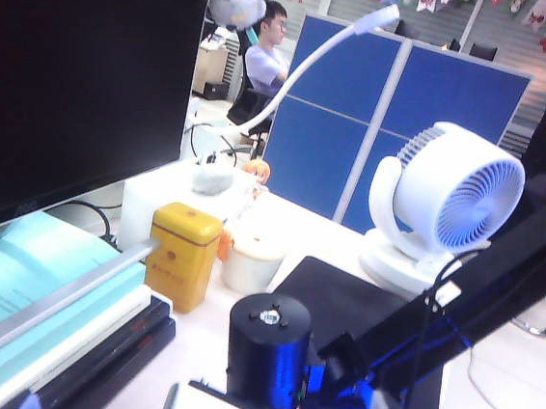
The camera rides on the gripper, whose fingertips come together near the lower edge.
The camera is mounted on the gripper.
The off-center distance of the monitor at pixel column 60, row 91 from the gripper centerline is 15.5 centimeters to the left.
